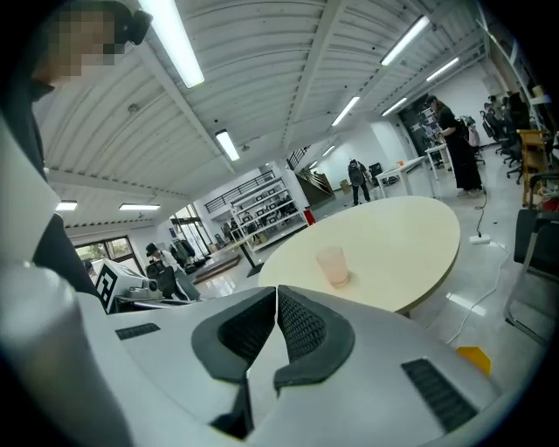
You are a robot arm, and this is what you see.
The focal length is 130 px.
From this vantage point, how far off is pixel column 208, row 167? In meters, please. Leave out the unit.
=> 3.33
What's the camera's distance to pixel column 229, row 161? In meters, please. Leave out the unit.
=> 3.52
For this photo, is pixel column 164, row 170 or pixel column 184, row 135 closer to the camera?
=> pixel column 184, row 135
